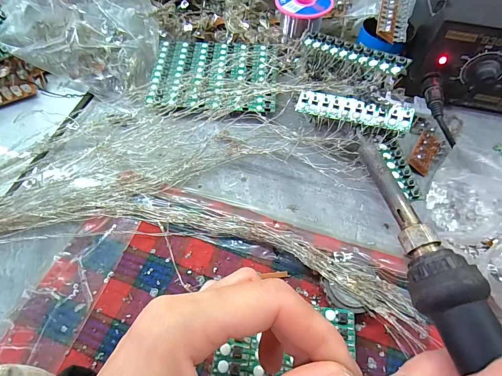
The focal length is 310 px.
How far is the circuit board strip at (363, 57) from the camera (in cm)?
25.9
